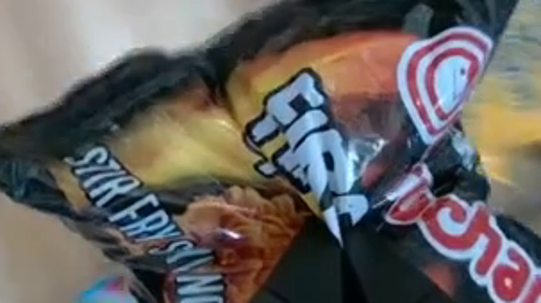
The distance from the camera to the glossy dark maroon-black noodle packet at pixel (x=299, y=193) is 4.0 inches.
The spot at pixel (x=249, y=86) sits 4.2 inches from the camera.
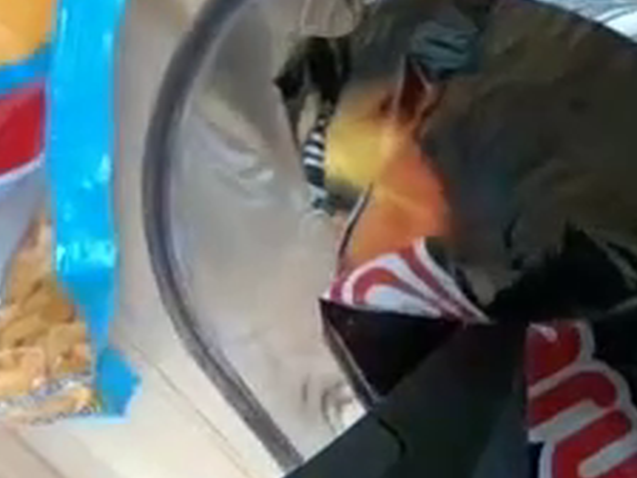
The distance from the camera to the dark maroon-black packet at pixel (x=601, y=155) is 3.7 inches.
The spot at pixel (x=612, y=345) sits 3.7 inches from the camera.
